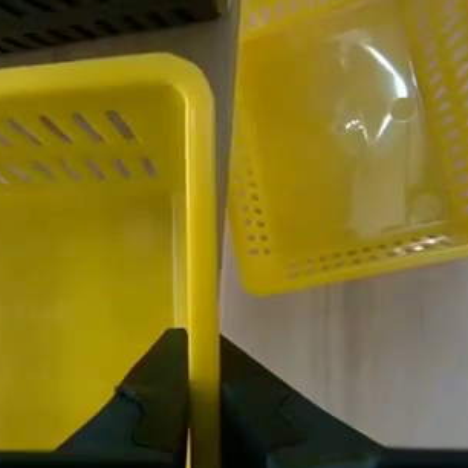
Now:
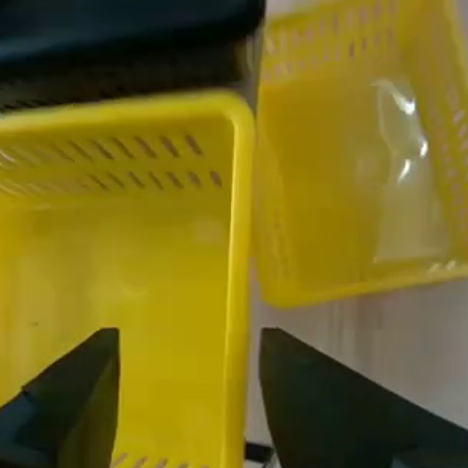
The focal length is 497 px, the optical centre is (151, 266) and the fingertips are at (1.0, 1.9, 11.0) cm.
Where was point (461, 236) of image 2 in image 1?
[463, 209]
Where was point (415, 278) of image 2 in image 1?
[412, 258]
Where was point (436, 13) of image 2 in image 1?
out of view
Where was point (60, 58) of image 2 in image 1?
out of view
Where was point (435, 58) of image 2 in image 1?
out of view
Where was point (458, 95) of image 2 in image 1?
[462, 42]
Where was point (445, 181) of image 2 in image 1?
[444, 144]
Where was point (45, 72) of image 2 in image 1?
out of view
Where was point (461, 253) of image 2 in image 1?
[464, 228]
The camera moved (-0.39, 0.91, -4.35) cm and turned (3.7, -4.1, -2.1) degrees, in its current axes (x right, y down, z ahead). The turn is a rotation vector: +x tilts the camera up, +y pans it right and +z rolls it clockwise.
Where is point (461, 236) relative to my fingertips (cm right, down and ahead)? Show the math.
In image 1: (463, 209)
Lens distortion: small
Without the rotation = (463, 209) rotated by (-3.7, 4.1, 2.1) degrees = (515, 252)
Shift in x = 515 - 461 = 54 px
Pixels from centre = 515 - 151 = 364 px
Depth = (focal length * move right - pixels from centre * move ahead) / shift = (497 * (-0.39) - 364 * (-4.35)) / 54 = (-193.83 - (-1583.4)) / 54 = 1389.57 / 54 = 25.7 cm
Right of the camera ~ 16.2 cm
Down from the camera ~ -1.6 cm
Offset = (right, down, depth) - fingertips = (16.2, -1.6, 25.7) - (1.0, 1.9, 11.0) = (15.2, -3.5, 14.7) cm
Between the fingers? no
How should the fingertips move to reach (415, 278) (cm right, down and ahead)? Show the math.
In image 1: (412, 258)
Lens distortion: small
Without the rotation = (412, 258) rotated by (-3.7, 4.1, 2.1) degrees = (459, 301)
Shift in x = 459 - 415 = 44 px
Pixels from centre = 459 - 151 = 308 px
Depth = (focal length * move right - pixels from centre * move ahead) / shift = (497 * (-0.39) - 308 * (-4.35)) / 44 = (-193.83 - (-1339.8)) / 44 = 1145.97 / 44 = 26.0 cm
Right of the camera = (x - centre x) * depth / focal length = (415 - 151) * 26.0 / 497 = 13.8 cm
Down from the camera = (y - centre y) * depth / focal length = (278 - 266) * 26.0 / 497 = 0.6 cm
Offset = (right, down, depth) - fingertips = (13.8, 0.6, 26.0) - (1.0, 1.9, 11.0) = (12.8, -1.3, 15.0) cm
Between the fingers? no
